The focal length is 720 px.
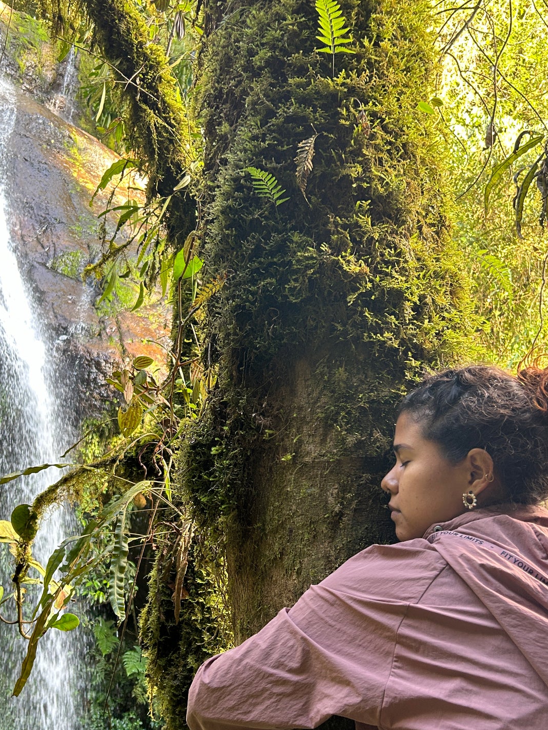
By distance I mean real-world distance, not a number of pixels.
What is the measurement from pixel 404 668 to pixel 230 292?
88cm

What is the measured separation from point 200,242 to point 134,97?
86 cm

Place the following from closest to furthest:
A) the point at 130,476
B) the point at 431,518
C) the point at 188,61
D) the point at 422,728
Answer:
the point at 422,728, the point at 431,518, the point at 130,476, the point at 188,61

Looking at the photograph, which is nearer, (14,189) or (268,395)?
(268,395)

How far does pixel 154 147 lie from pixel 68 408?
5.90m

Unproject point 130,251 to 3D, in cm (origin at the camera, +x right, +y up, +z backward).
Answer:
(-189, 149, -955)

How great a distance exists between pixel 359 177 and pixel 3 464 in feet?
22.1

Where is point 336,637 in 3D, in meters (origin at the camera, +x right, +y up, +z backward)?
(0.10, -0.42, -1.09)

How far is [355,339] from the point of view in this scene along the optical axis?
4.90ft

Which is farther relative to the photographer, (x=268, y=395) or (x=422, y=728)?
(x=268, y=395)

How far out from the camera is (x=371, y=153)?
1564mm

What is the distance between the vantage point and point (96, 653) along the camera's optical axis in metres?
7.30

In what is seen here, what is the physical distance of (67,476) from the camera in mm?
1946

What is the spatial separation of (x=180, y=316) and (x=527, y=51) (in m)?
4.10

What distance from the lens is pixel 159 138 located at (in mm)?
2333

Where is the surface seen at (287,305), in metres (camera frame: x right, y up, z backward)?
(0.03, 0.12, -1.54)

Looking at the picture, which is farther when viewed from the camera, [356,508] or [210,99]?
[210,99]

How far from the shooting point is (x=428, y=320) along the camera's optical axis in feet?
5.06

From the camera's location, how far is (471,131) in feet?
17.9

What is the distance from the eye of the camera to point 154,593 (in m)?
2.36

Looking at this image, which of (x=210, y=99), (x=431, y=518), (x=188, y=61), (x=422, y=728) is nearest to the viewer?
(x=422, y=728)

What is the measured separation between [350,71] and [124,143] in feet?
3.57

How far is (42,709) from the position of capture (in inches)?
268
